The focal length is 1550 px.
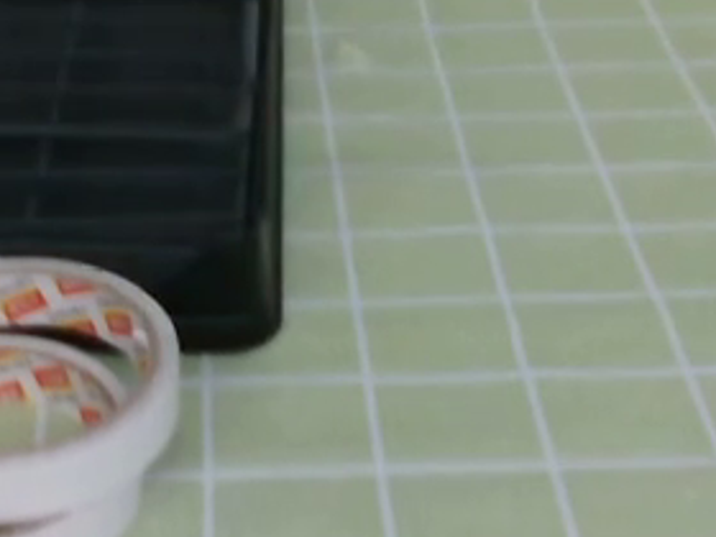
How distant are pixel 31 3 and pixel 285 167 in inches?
5.30

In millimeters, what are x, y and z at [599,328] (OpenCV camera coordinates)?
(78, 20, 507)

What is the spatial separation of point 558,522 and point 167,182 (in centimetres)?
17.3

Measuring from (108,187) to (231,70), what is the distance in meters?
0.100

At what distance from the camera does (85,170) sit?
50.5 cm

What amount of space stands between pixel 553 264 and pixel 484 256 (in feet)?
0.077

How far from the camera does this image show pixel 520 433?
0.462m

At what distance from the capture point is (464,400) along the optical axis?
472 millimetres

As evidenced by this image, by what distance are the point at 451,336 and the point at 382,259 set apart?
1.76 inches

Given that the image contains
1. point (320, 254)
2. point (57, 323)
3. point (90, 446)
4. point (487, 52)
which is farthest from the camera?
point (487, 52)

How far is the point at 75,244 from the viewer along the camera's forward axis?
47.5cm

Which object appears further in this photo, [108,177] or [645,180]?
[645,180]

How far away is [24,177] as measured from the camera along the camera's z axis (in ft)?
1.635

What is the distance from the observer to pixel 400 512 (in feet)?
1.414

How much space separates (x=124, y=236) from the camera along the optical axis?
479 mm

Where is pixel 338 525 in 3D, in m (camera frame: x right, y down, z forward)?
(-0.005, 0.071, 0.425)

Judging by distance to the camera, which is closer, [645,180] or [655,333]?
[655,333]

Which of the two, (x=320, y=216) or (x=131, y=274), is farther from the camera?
(x=320, y=216)

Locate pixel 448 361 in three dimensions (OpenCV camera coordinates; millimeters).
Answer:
(28, 29, 486)

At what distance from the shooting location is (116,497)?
1.332 feet

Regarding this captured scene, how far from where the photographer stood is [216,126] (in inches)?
21.40

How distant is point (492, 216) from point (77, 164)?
14.7cm

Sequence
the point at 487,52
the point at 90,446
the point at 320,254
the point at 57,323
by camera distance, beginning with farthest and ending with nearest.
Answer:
the point at 487,52 > the point at 320,254 > the point at 57,323 > the point at 90,446
